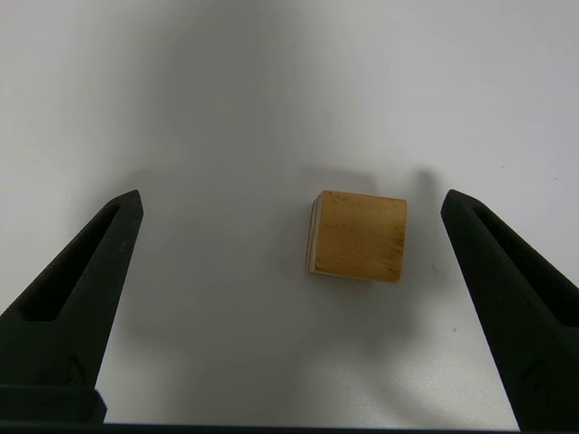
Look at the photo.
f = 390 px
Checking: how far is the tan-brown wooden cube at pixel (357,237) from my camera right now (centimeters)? approx. 12.7 centimeters
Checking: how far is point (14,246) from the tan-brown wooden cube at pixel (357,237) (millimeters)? approx. 123 millimeters
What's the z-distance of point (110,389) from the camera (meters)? approx. 0.130 meters
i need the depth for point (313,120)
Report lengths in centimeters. approx. 16.5 centimeters
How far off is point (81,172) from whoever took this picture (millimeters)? approx. 144 millimeters
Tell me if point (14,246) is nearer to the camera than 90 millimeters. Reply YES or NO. NO
